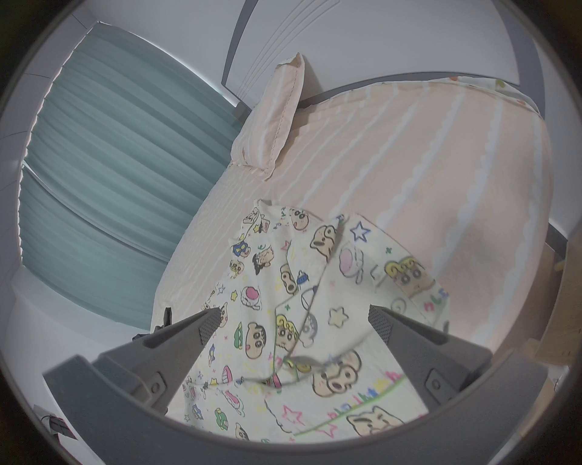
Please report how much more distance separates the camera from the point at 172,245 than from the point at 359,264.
The point at 172,245 sits 1.286 m further back.

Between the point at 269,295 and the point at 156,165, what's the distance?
Somewhere around 1.624 m.

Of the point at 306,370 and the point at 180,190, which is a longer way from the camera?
The point at 180,190 lies farther out.

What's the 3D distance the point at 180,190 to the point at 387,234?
My estimate is 1.682 m.

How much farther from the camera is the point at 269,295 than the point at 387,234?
0.070 m behind.

